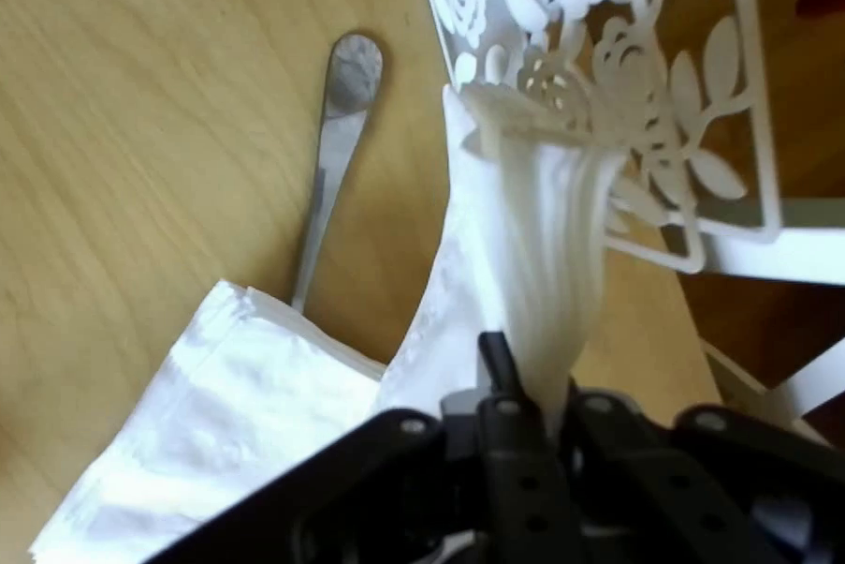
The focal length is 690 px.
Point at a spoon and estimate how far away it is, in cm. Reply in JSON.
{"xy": [342, 93], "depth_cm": 30.3}
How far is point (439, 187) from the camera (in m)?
0.327
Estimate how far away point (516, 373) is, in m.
0.145
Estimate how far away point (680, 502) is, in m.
0.093
